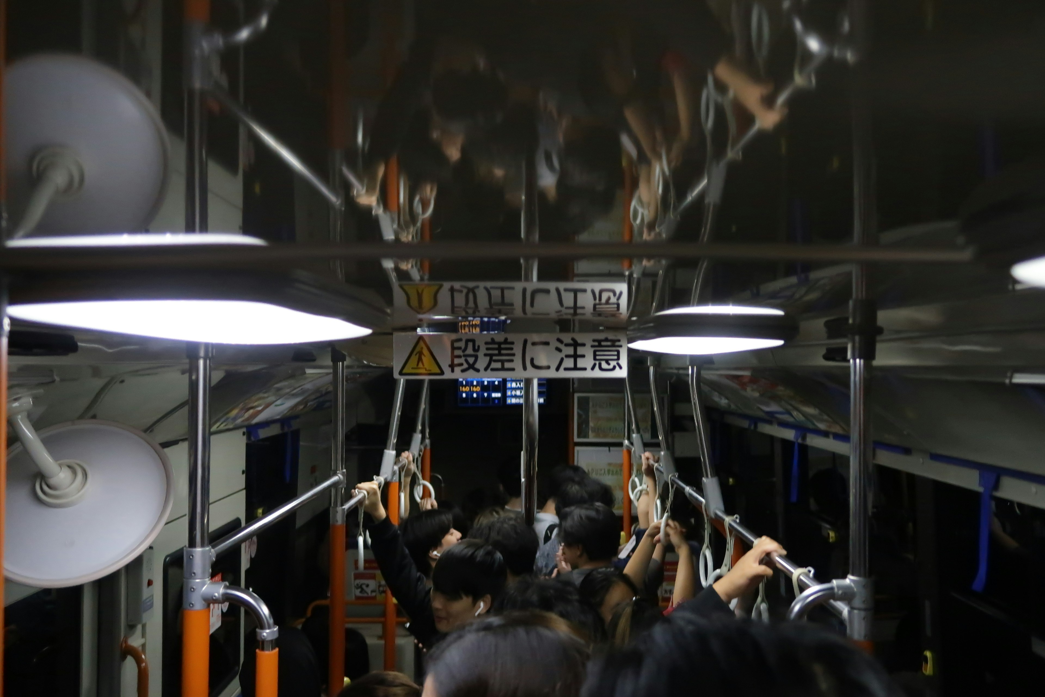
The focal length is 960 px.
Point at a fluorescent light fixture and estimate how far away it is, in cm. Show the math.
Position in the image: (192, 296)
Edge pixels: (14, 283), (387, 315)
Size in the image = √((387 - 14)² + (315 - 283)²) = 374 px
Real size ≈ 48.3 cm
Depth = focal length · real size / size in the image = 960 · 48.3 / 374 = 124.0 cm
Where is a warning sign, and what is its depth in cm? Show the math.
Position in the image: (511, 354)
Edge pixels: (394, 354), (626, 354)
Size in the image = 626 - 394 = 232 px
Real size ≈ 53.0 cm
Depth = focal length · real size / size in the image = 960 · 53.0 / 232 = 219.3 cm
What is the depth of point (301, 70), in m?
1.272
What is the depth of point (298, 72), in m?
1.275
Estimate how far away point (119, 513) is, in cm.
183.6
